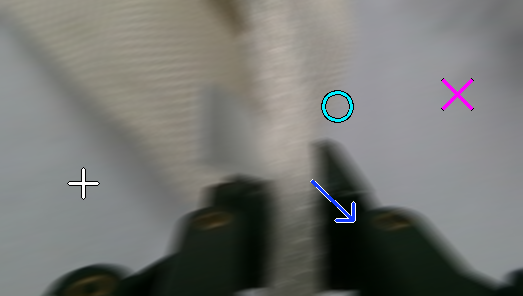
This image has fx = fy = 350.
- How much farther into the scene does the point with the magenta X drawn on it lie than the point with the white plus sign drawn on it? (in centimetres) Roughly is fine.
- 9 cm.
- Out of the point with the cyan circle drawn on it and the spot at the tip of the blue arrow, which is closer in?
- The spot at the tip of the blue arrow.
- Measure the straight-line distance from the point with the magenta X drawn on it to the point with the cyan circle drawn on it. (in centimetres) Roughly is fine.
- 9 cm.
